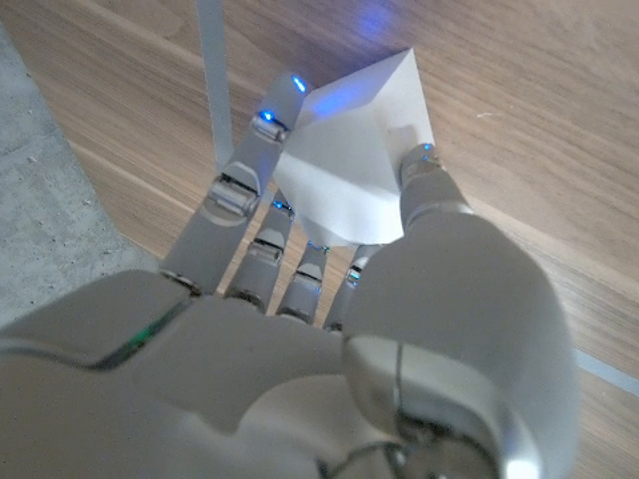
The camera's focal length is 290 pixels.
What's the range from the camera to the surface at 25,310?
About 43.8 cm.

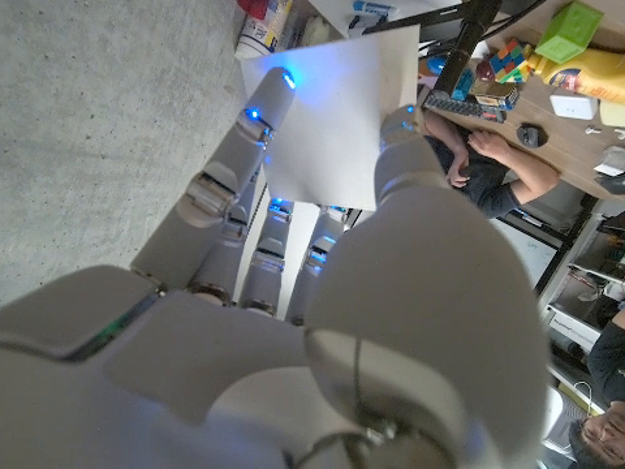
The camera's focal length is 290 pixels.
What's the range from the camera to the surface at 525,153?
About 111.2 cm.

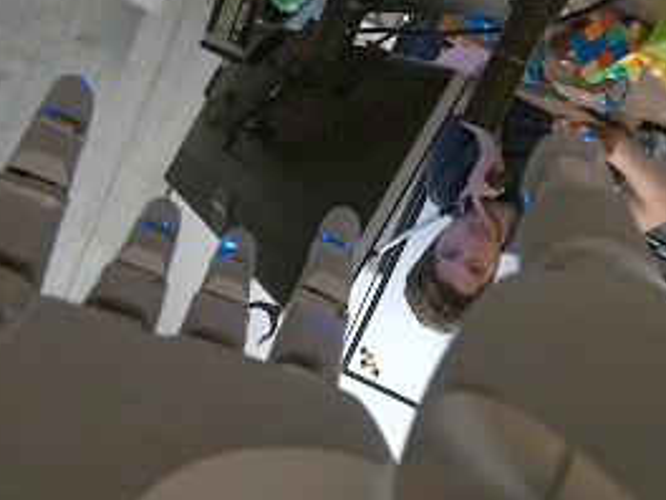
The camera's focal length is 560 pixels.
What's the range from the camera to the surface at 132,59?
About 115.3 cm.

